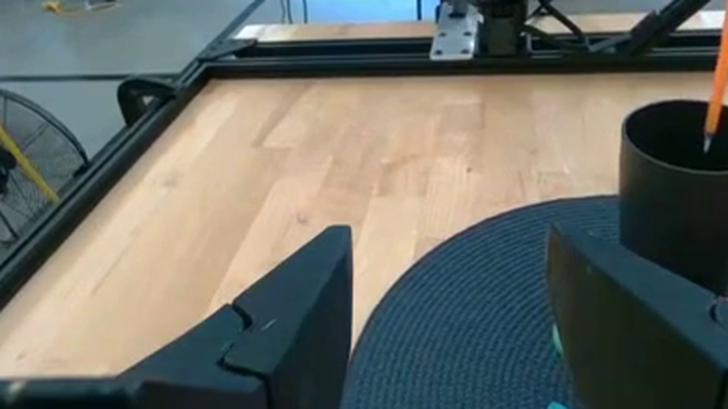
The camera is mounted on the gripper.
Could you work out how far sideways the hand must move to line up with the cup seen at (693, 191)? Roughly is fine. Tell me briefly.
Approximately 14 cm right.
From the fingertips, how far forward (along the gripper axis) is the cup seen at (693, 191)? Roughly is fine. Tell me briefly.
Approximately 17 cm.
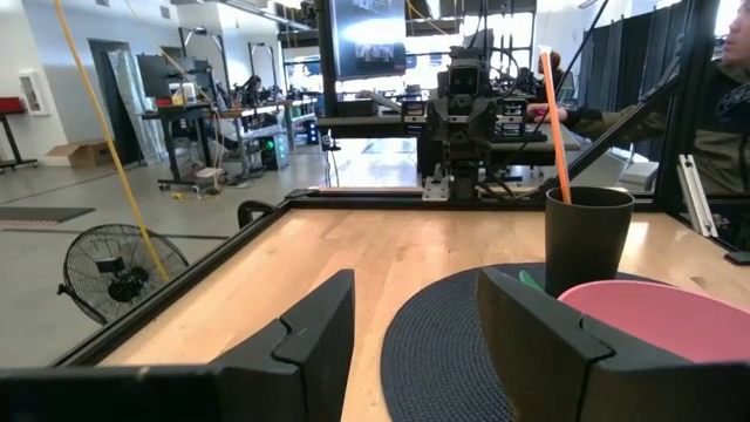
Could you work out how far sideways the hand must move to line up with the orange straw seen at (566, 192)? Roughly is fine. Tell me briefly.
Approximately 18 cm right.
From the fingertips, how far forward (along the gripper axis) is the orange straw seen at (566, 192)? Roughly is fine. Tell me briefly.
Approximately 28 cm.
